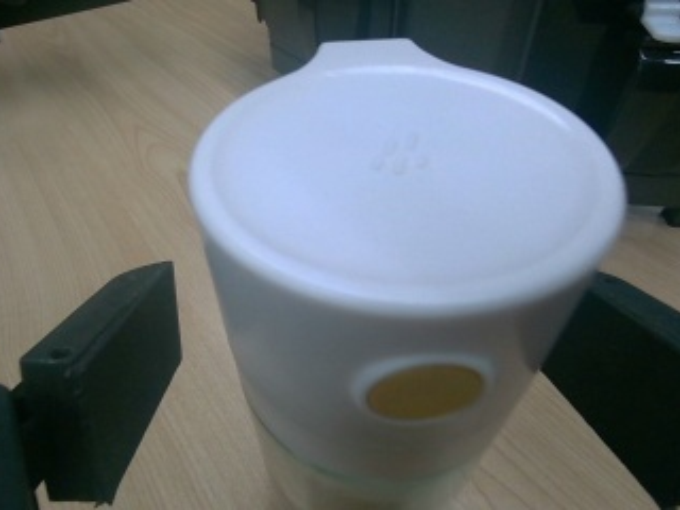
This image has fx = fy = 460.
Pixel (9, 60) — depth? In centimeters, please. 42.0 centimeters
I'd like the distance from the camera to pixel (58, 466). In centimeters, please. 6.6 centimeters
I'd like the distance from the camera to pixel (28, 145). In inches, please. 12.3 inches
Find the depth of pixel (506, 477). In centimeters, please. 16.7 centimeters
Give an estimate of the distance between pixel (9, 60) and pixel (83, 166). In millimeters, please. 232 millimeters
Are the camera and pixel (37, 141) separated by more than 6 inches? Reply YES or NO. YES
